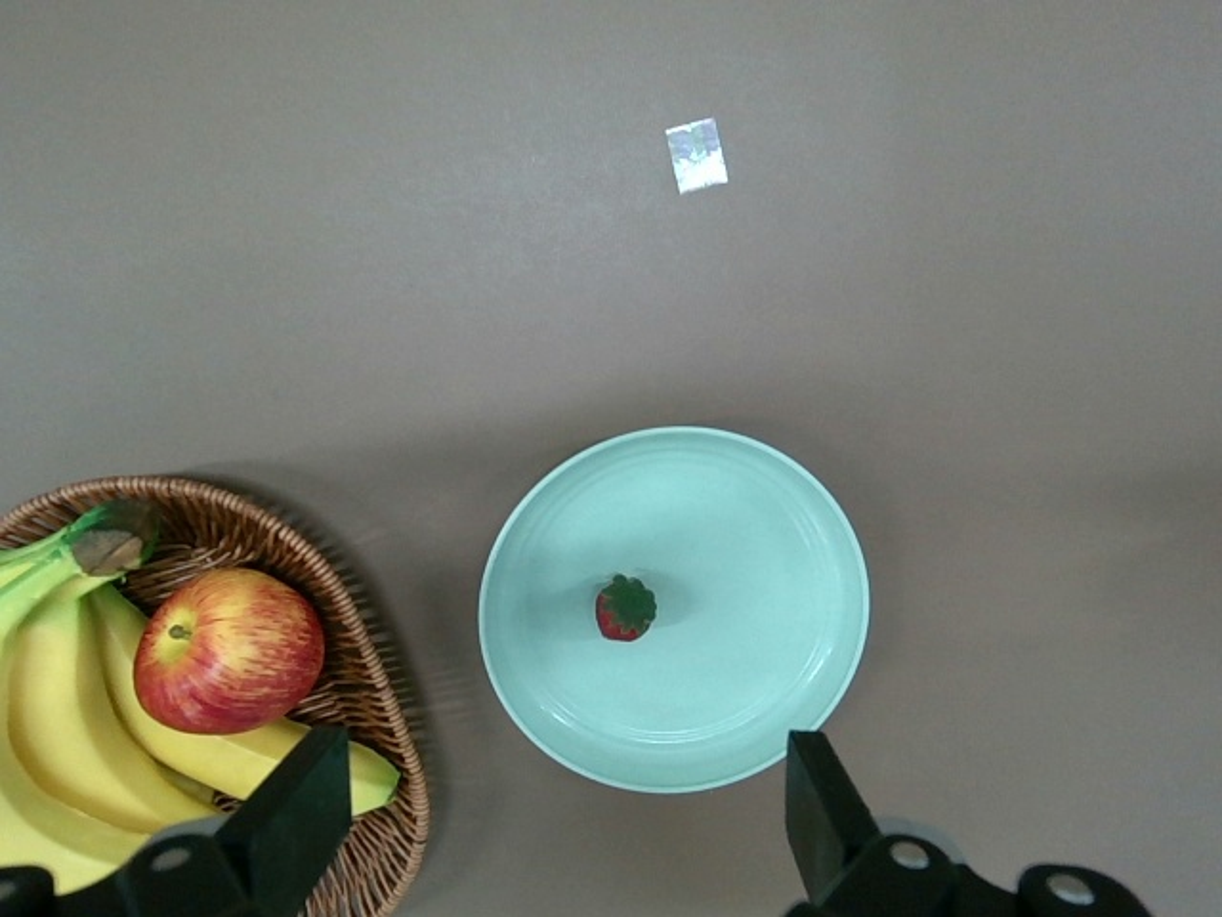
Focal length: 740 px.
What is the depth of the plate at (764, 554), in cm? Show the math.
Actual size ≈ 19.7 cm
Edge pixels: (525, 735), (820, 484)
Size in the image = √((820 − 525)² + (735 − 484)²) = 387 px
Distance from the camera = focal length × actual size ÷ size in the image = 740 × 19.7 ÷ 387 = 37.7 cm
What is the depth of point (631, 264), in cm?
35.8
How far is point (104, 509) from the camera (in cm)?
30.8
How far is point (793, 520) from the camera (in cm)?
38.0
